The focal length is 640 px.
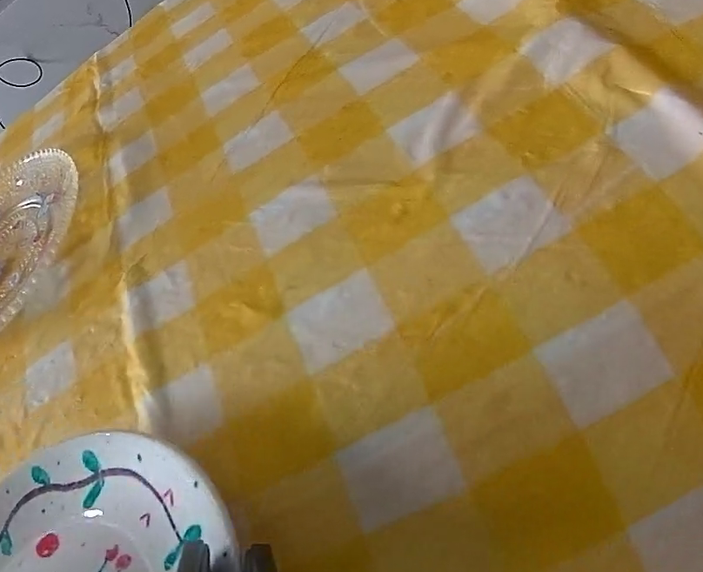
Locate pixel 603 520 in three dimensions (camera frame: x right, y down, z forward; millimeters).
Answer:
(63, 53, 143)

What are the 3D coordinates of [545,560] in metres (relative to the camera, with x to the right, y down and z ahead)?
(0.049, 0.063, 0.144)

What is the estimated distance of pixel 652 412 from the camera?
153 mm

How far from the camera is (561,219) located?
0.20 m

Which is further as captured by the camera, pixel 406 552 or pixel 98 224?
pixel 98 224

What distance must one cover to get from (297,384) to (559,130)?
0.12 metres

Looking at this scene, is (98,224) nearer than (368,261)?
No

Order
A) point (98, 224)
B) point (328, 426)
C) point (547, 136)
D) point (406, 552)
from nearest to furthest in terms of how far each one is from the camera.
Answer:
point (406, 552) → point (328, 426) → point (547, 136) → point (98, 224)

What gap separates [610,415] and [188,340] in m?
0.15

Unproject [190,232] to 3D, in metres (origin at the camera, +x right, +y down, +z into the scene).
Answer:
(-0.067, -0.024, 0.269)

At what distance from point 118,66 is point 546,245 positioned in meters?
0.33

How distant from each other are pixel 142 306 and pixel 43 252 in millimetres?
94

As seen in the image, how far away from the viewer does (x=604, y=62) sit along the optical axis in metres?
0.22

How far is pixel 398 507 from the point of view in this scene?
167 millimetres

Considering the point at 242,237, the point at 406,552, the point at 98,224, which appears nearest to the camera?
the point at 406,552

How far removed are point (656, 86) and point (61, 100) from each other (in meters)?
0.39

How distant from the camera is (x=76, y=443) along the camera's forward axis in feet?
0.60

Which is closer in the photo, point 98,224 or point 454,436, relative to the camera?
point 454,436

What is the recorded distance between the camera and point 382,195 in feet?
0.77

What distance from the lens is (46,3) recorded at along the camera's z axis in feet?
4.06

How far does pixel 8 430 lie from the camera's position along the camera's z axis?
0.831ft

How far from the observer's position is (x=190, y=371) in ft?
0.74

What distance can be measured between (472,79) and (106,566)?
21.7 centimetres
